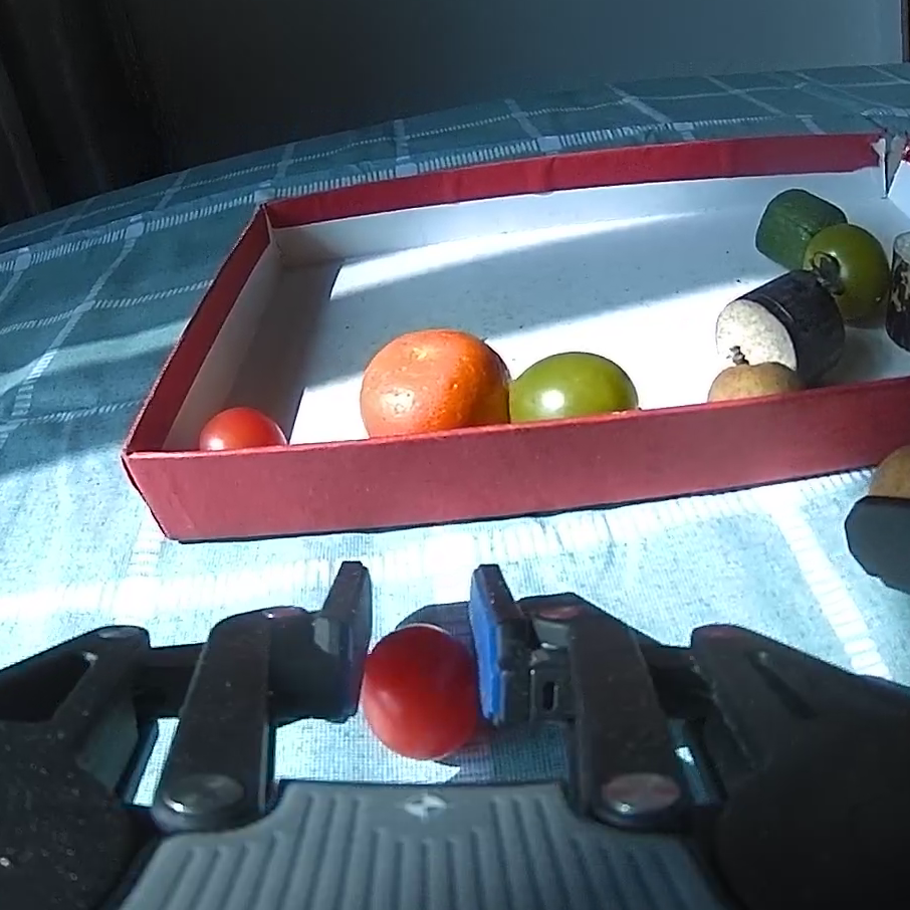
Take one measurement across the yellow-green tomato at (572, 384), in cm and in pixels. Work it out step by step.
Actual span ~ 3.2 cm
Edges: (510, 390), (630, 380)
Span in the image = sqrt((630 - 510)**2 + (390 - 380)**2) = 120 px
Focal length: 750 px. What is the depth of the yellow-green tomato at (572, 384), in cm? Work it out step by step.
Depth = focal length * actual span / span in the image = 750 * 3.2 / 120 = 20.0 cm
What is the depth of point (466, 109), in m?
0.57
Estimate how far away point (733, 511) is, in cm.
18.4
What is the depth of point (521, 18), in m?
1.01
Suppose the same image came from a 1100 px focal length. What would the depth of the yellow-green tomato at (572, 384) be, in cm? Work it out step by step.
Depth = focal length * actual span / span in the image = 1100 * 3.2 / 120 = 29.3 cm
